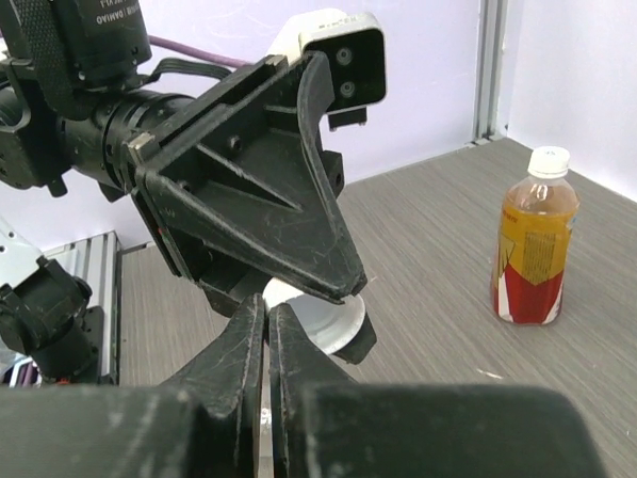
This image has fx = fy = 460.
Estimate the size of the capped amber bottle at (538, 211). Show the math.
True size ≈ 18.3 cm
Opposite edges: (519, 323), (550, 146)
Size in pixels = √((550 - 519)² + (323 - 146)²) = 180 px
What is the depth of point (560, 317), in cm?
48.8
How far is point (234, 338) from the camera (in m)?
0.105
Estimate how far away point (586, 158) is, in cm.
69.0
